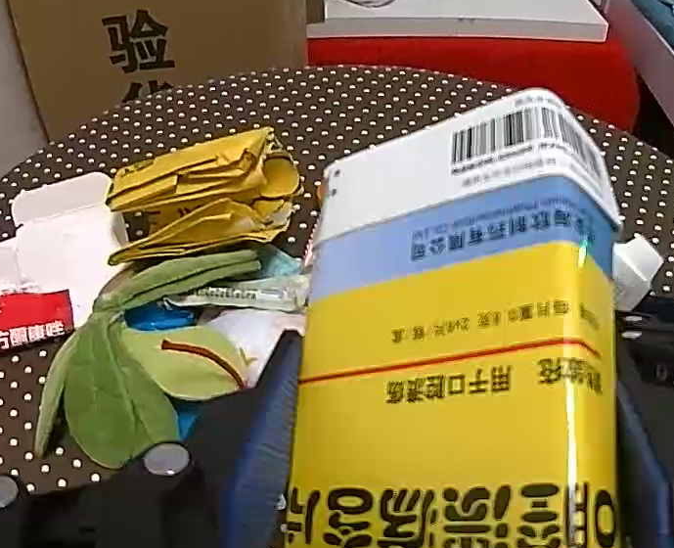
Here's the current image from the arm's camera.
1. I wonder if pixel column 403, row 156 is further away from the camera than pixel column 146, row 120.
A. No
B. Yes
A
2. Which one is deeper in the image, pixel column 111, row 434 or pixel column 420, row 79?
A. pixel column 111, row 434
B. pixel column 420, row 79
B
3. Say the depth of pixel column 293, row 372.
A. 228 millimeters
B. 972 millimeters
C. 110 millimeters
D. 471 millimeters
C
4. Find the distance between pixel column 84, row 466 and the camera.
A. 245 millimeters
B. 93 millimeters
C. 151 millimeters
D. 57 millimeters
A
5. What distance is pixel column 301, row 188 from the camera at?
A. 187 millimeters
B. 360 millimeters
B
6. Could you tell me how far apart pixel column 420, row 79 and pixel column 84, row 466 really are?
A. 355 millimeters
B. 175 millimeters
A
